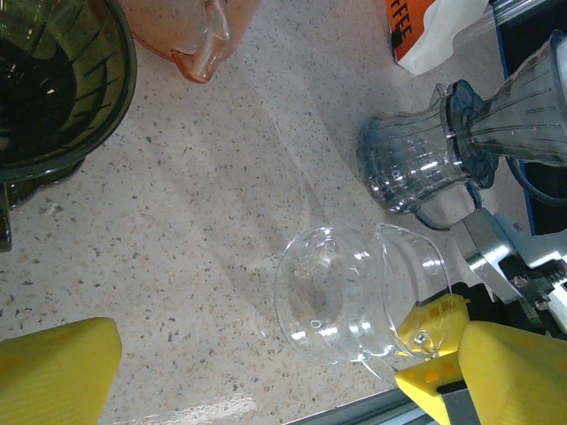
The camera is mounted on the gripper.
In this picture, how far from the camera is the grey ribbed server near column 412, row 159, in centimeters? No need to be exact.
30 cm.

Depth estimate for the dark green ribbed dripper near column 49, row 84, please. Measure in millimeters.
156 mm.

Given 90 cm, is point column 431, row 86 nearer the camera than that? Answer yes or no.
Yes.

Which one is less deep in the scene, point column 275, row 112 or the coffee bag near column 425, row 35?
Point column 275, row 112.

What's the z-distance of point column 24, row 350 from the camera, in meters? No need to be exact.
0.07 m.

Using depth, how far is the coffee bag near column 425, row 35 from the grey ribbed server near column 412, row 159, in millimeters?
201 mm.

